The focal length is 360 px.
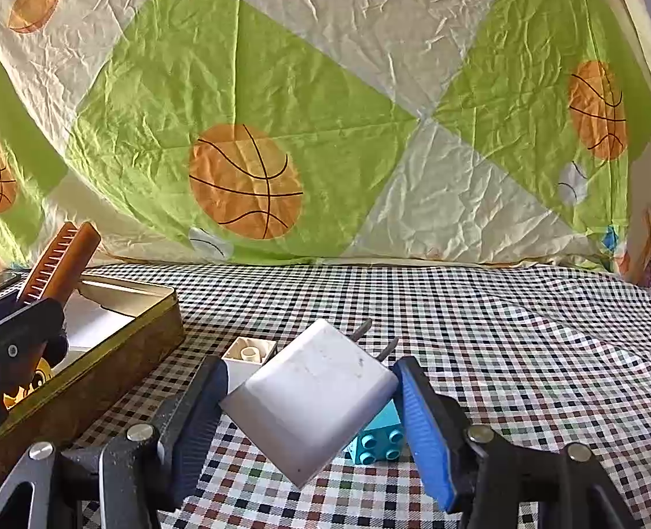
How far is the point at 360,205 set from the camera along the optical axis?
1.516 ft

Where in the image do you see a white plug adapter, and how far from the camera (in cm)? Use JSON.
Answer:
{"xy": [313, 402], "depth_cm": 10.1}

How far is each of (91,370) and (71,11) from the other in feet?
1.817

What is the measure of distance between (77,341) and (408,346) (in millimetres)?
332

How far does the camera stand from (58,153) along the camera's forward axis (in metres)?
0.448

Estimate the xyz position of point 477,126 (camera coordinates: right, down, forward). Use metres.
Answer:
(0.205, -0.185, 0.422)

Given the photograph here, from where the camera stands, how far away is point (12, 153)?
42.7 cm

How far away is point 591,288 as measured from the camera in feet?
1.264

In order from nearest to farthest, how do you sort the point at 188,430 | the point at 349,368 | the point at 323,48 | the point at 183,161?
the point at 188,430, the point at 349,368, the point at 323,48, the point at 183,161

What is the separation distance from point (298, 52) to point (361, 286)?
31.1cm

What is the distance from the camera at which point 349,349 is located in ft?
0.373

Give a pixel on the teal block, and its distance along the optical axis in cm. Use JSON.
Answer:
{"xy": [377, 437], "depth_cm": 18.6}

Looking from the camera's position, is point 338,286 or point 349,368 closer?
point 349,368

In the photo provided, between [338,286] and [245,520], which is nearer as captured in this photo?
[245,520]

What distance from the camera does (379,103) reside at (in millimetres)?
417

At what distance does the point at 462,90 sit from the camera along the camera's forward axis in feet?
1.335

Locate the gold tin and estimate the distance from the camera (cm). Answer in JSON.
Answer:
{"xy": [131, 335], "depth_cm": 25.2}

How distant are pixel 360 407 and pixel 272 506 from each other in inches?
4.57

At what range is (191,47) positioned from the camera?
38.8cm

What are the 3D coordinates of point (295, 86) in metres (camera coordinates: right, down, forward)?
(-0.035, -0.226, 0.410)
